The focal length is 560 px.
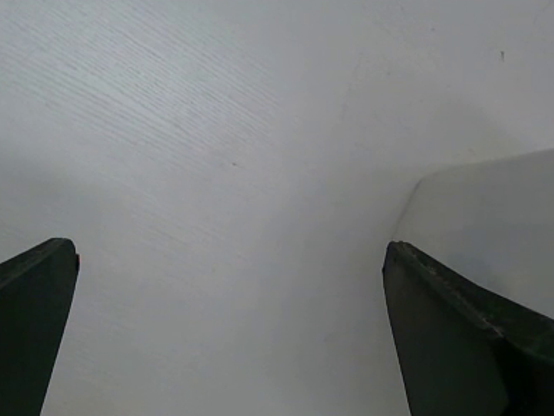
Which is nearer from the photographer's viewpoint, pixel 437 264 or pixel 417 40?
pixel 437 264

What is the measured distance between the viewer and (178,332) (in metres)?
0.432

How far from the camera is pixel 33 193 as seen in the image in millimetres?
380

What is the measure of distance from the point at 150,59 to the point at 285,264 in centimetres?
19.7

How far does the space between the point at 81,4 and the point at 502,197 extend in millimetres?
331

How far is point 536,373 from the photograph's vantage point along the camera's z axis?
0.073 meters

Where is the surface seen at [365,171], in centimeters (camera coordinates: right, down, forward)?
(7.8, -3.2, 49.9)

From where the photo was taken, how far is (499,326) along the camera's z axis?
9.0 cm

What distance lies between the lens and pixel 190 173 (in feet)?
1.407

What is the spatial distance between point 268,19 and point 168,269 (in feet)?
0.709

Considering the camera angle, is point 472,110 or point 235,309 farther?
point 472,110

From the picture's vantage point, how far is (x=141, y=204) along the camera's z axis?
0.414m

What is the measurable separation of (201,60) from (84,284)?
0.190 meters

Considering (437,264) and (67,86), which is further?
(67,86)

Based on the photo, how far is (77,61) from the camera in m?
0.388

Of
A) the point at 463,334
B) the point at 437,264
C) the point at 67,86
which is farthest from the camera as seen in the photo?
the point at 67,86

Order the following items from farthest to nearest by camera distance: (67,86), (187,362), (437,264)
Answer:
1. (187,362)
2. (67,86)
3. (437,264)

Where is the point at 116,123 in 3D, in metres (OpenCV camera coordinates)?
(-0.118, -0.062, 0.402)

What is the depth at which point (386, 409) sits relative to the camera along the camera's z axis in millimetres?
521

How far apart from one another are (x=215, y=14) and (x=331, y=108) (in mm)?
125

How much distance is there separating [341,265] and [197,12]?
0.796 ft

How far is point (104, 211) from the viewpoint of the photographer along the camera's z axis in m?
0.402

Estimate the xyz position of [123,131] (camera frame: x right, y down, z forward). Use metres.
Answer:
(-0.113, -0.056, 0.405)
